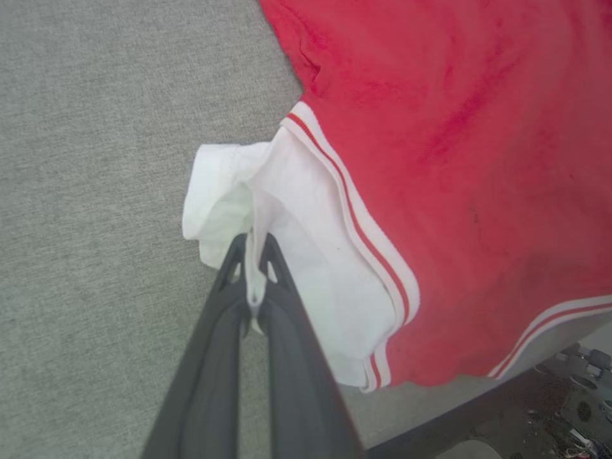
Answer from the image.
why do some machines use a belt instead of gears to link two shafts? A belt can link shafts that are far apart, runs quietly and absorbs some shock.
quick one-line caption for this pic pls A dark two-fingered gripper pinches the white part of a red and white garment on a grey surface.
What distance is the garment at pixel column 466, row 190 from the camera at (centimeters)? around 17.7 centimetres
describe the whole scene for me A red garment with white parts and red-striped white trim lies on a grey, fabric-like surface. Dark gripper fingers reach in from the bottom and pinch a fold of the white part. Past the edge of the surface, at the lower right, there's a darker area with some cluttered bits that are hard to make out.
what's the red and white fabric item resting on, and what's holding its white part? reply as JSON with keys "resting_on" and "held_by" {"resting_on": "grey surface", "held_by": "dark gripper fingers"}
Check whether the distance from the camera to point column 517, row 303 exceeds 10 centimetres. yes
